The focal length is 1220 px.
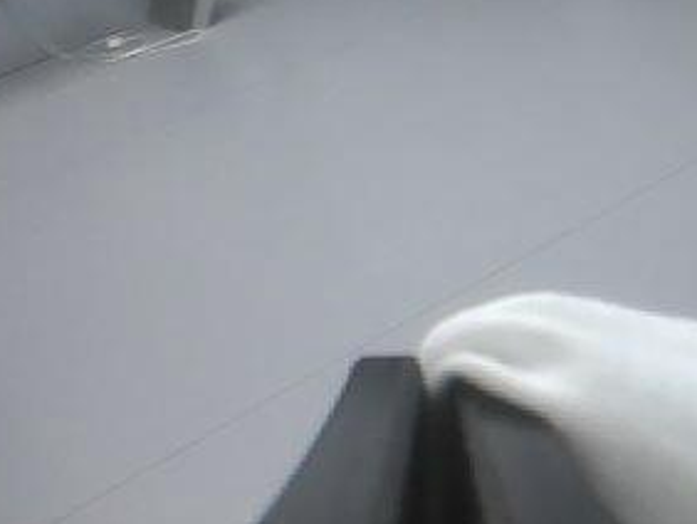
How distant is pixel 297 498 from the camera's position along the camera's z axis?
0.092m

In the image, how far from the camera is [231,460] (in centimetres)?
274.1

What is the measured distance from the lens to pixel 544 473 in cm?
9.3

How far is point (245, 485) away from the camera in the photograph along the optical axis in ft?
8.689

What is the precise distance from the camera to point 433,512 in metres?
0.111
